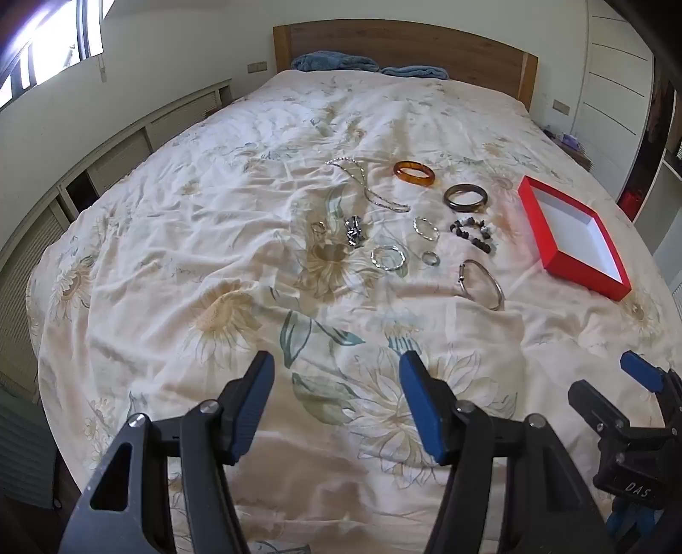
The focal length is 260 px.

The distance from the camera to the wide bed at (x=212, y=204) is 0.366 meters.
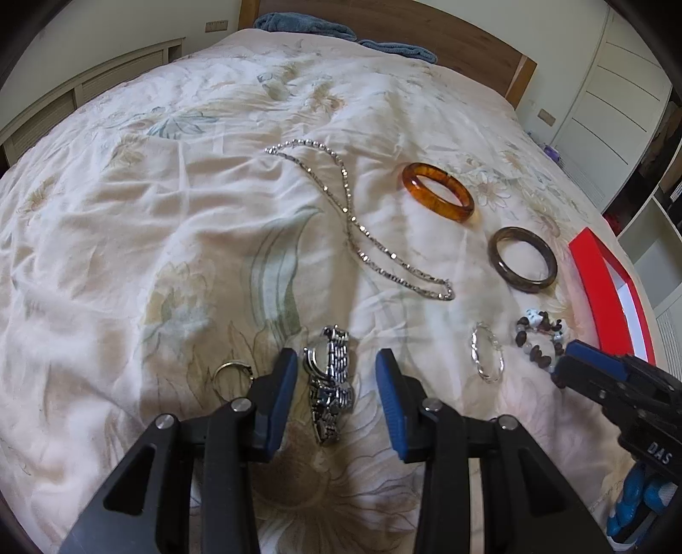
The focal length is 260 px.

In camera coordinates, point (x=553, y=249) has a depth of 0.224 meters.
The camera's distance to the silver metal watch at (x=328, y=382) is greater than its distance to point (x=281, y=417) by 0.035 meters.
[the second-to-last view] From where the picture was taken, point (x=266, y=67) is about 1.434 meters away.
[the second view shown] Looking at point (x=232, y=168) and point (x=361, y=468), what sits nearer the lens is point (x=361, y=468).
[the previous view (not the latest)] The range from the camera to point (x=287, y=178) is 0.402 meters.
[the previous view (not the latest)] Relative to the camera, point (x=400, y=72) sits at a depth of 1.070 meters.
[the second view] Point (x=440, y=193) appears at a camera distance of 0.220 meters.
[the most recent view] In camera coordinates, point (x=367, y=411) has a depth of 0.107 meters.
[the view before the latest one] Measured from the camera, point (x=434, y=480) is 0.147 meters away.
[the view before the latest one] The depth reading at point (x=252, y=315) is 0.218 meters.
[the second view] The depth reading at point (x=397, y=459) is 0.094 meters.
